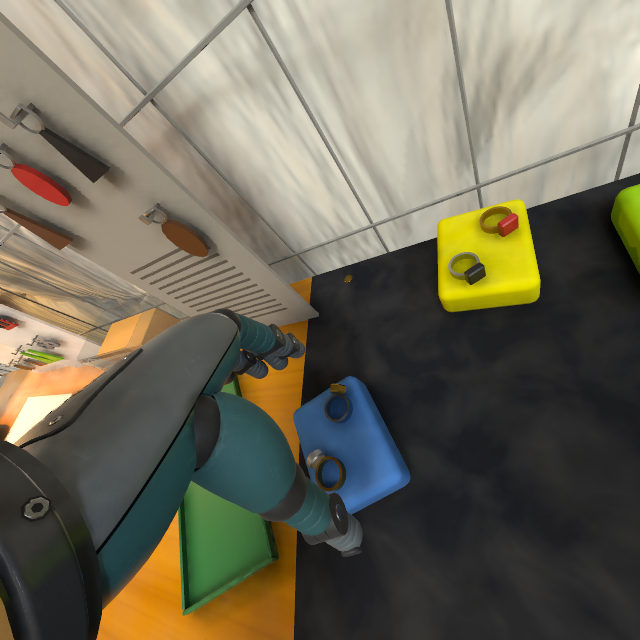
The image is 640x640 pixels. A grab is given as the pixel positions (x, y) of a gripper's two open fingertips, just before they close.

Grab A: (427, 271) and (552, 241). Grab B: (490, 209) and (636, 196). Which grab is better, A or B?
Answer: A

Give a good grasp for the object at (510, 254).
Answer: [[428, 270], [551, 246]]

